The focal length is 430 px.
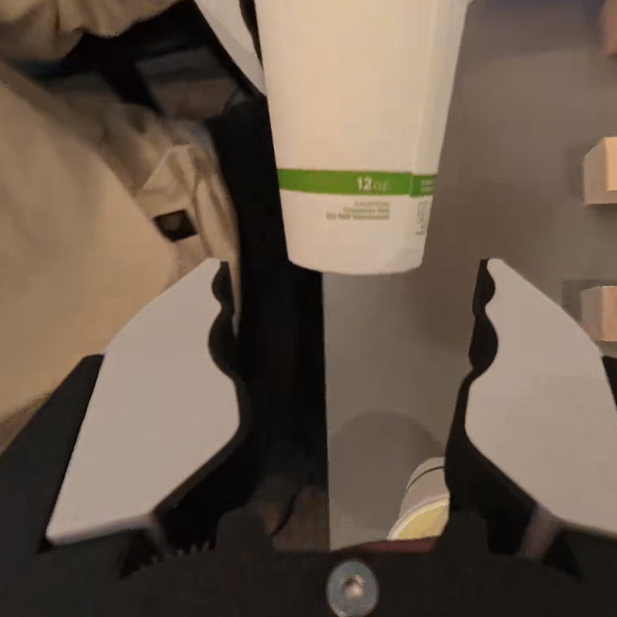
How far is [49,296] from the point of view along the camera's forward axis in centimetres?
37.5

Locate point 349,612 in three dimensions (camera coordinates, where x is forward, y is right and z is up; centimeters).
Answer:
(5.3, 0.5, -3.6)

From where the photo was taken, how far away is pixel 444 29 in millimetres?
140

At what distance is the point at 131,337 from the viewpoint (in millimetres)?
97

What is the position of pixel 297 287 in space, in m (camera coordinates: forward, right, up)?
(0.517, -0.008, 0.029)

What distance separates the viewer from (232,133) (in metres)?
0.533

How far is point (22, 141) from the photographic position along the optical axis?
37.6cm

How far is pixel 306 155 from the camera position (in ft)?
0.524

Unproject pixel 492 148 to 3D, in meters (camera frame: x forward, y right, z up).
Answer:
(0.334, 0.153, 0.134)

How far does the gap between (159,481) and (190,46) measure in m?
0.488

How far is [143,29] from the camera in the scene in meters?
0.445

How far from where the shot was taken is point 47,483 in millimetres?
70

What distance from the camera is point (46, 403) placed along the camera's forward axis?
0.274 feet

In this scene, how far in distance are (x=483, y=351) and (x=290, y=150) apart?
10.9 cm
